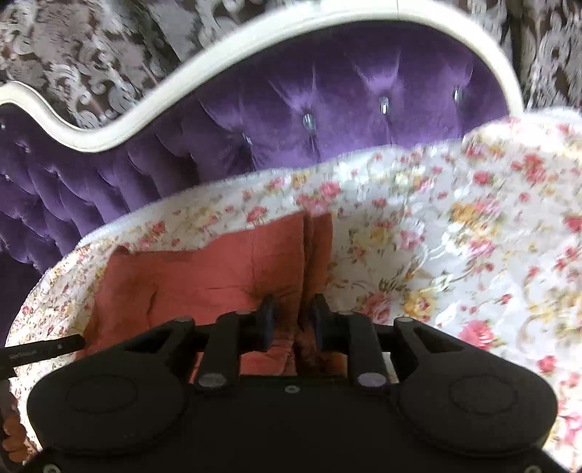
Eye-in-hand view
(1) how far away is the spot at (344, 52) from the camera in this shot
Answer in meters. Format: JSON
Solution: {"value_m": 0.262}
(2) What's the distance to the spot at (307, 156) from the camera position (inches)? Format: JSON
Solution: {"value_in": 13.6}
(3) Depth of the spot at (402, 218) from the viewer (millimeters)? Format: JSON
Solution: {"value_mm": 233}
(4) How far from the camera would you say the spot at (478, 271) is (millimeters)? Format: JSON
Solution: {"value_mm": 169}
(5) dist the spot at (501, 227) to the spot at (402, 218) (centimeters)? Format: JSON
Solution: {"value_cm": 9.4}
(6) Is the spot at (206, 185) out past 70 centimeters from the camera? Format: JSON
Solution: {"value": false}
